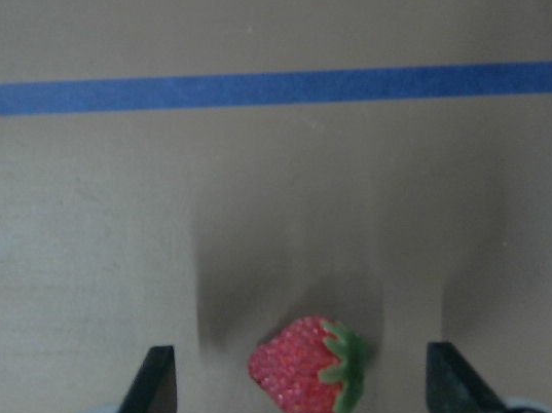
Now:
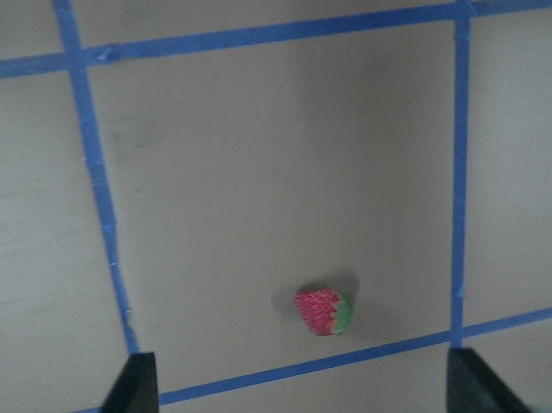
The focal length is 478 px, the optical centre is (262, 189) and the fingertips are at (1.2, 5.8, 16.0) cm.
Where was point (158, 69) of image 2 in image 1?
[8, 136]
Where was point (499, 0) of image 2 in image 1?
out of view
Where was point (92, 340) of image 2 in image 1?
out of view
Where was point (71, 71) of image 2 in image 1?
out of view
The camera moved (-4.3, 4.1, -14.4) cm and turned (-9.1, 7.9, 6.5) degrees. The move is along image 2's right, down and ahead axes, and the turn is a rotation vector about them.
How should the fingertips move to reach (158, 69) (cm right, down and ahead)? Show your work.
In image 1: (8, 136)
Lens distortion: small
With the camera's turn undone = (8, 136) rotated by (9.1, -7.9, -6.5) degrees = (-102, 86)
Disparity in x = -102 - 158 = -260 px
Pixels from centre = -102 - 262 = -364 px
Depth = (focal length × move right - pixels from centre × move ahead) / disparity = (478 × (-4.3) - (-364) × (-14.4)) / (-260) = (-2055.4 - 5241.6) / (-260) = -7297 / (-260) = 28.1 cm
Right of the camera = (x - centre x) × depth / focal length = (158 - 262) × 28.1 / 478 = -6.1 cm
Down from the camera = (y - centre y) × depth / focal length = (69 - 189) × 28.1 / 478 = -7.1 cm
From the fingertips = (right, down, depth) - fingertips = (-6.1, -7.1, 28.1) - (1.2, 5.8, 16.0) = (-7.3, -12.9, 12.1) cm
Between the fingers? no
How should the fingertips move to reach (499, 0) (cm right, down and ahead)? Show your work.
In image 1: out of view, so can't triangulate
Estimated depth ≈ 30.2 cm
Right of the camera = (x - centre x) × depth / focal length = (499 - 262) × 30.2 / 478 = 15.0 cm
Down from the camera = (y - centre y) × depth / focal length = (0 - 189) × 30.2 / 478 = -11.9 cm
From the fingertips = (right, down, depth) - fingertips = (15.0, -11.9, 30.2) - (1.2, 5.8, 16.0) = (13.8, -17.7, 14.2) cm
Between the fingers? no
